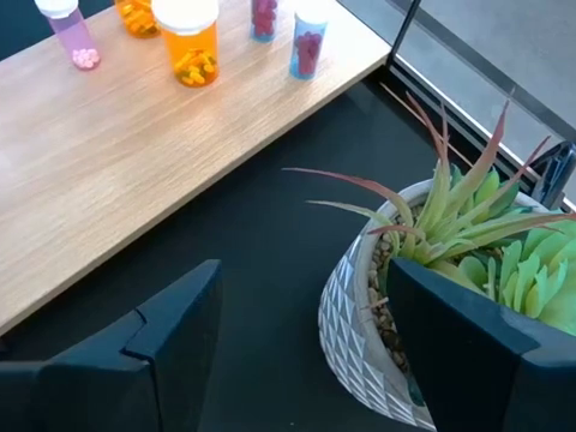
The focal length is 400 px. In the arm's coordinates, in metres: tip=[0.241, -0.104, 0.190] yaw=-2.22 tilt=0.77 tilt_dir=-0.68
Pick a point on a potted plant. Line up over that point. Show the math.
Potted plant: pixel (472, 276)
Going straight down, the gripper lands at: (284, 351)
Error right in the picture ~ 0.073 m
Error up in the picture ~ 0.016 m
Picture right, in the arm's axes = (cos(yaw), sin(yaw)) = (cos(-2.22), sin(-2.22)) = (-0.605, -0.797)
Picture up, in the arm's axes = (-sin(yaw), cos(yaw)) = (0.797, -0.605)
Move = error right * picture right + error up * picture up = 0.073 * (-0.605, -0.797) + 0.016 * (0.797, -0.605) = (-0.031, -0.068) m
New position = tip + move = (0.241, -0.104) + (-0.031, -0.068) = (0.210, -0.172) m
Length of the move = sqrt((-0.031)**2 + (-0.068)**2) = 0.075 m
Lined up before the move (within 0.02 m)? 0.075 >= 0.02, so no
